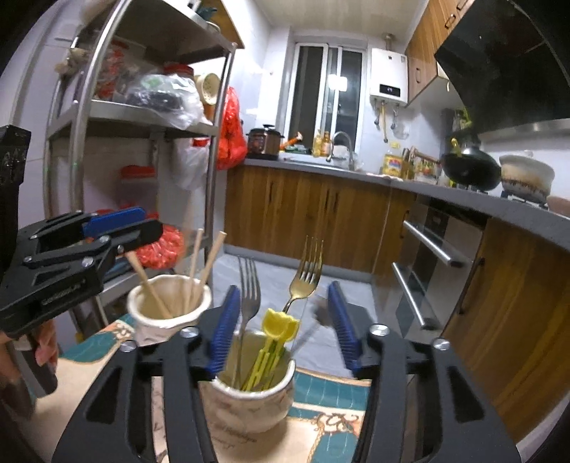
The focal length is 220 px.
1. Work out whether the point at (440, 262) or the point at (432, 95) is the more distant one.
the point at (432, 95)
2. What distance is the point at (358, 397) from the camera at?
21cm
3. Determine the additional camera distance of the point at (305, 130) over the point at (150, 291).
182cm
4. Which has the lower depth value, the point at (243, 78) or the point at (362, 372)?
the point at (362, 372)
